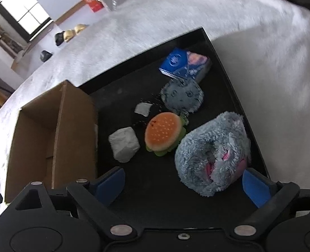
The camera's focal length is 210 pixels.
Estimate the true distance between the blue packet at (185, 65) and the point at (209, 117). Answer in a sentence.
Measured in 3D, the distance from the blue packet at (185, 65) to the point at (209, 117) is 8.8 cm.
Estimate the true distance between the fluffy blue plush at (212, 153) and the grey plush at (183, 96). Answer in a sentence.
Measured in 3D, the distance from the fluffy blue plush at (212, 153) to the grey plush at (183, 96) is 10.7 cm.
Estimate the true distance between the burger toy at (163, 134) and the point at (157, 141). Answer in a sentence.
Measured in 3D, the distance from the burger toy at (163, 134) to the point at (157, 141) is 1.0 cm.
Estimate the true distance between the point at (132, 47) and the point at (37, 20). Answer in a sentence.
Measured in 3D, the distance from the point at (132, 47) to the point at (37, 20) is 298.5 cm.
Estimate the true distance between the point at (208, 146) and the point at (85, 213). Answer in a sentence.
Measured in 3D, the distance from the point at (208, 146) to the point at (85, 213) is 14.9 cm.
